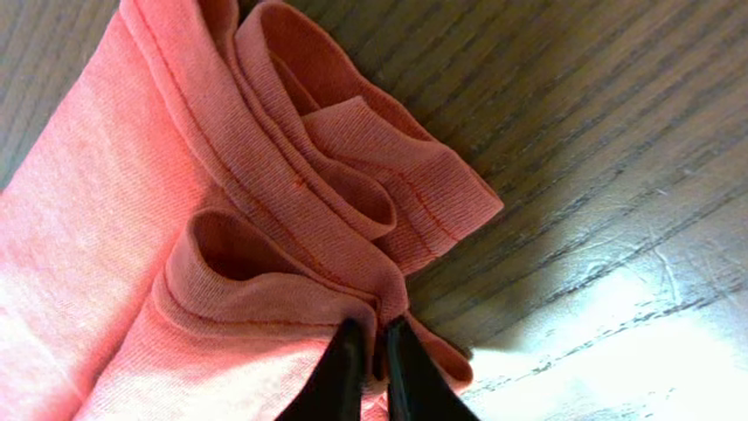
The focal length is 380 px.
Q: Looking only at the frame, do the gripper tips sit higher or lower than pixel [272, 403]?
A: higher
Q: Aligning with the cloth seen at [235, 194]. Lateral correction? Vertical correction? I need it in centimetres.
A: left by 2.7 / up by 4.1
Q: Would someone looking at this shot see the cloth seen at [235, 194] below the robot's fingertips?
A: no
